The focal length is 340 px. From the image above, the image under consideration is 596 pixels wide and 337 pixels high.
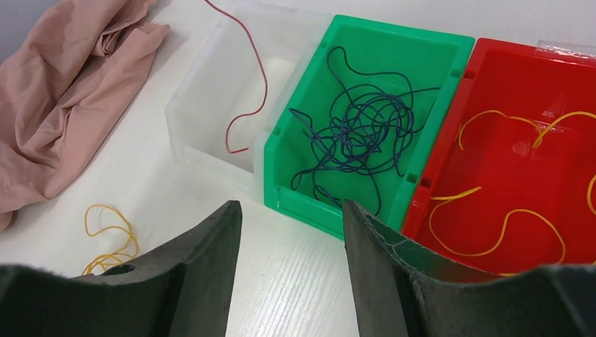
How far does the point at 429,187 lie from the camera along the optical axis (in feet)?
0.736

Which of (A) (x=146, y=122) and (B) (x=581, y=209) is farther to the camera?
(A) (x=146, y=122)

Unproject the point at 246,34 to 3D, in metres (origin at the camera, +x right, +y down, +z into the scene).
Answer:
(-0.058, -0.149, 0.369)

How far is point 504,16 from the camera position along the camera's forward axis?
34.0 cm

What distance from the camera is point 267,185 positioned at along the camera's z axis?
294 millimetres

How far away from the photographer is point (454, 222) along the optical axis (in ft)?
0.918

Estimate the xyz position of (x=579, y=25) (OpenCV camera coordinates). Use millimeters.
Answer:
(264, -134, 314)

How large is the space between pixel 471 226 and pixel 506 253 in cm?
3.1

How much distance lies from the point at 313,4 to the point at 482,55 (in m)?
0.246

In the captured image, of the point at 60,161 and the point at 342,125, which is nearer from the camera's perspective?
the point at 342,125

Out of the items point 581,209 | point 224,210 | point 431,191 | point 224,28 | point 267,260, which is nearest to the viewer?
point 224,210

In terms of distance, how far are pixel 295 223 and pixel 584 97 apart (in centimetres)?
24.8

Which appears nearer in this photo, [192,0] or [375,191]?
[375,191]

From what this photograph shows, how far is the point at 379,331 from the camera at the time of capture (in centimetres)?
8.6

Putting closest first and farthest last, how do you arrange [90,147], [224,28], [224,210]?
[224,210], [224,28], [90,147]

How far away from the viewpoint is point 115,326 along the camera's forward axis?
5.1 cm

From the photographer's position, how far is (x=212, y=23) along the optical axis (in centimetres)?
46.2

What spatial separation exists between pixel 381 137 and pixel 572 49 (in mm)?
188

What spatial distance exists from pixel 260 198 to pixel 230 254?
0.185 m

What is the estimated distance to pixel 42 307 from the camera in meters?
0.037

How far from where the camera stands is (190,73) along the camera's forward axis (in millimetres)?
332

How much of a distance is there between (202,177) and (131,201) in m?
0.098

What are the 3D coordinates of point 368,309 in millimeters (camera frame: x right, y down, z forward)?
(21, 42, 99)
